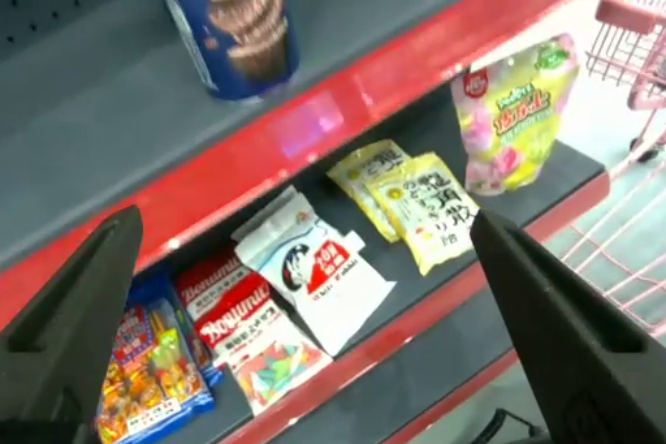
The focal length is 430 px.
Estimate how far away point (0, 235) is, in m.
0.250
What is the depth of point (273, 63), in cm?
23.8
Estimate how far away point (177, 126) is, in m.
0.263
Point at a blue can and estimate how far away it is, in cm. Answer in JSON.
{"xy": [236, 33], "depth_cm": 21.9}
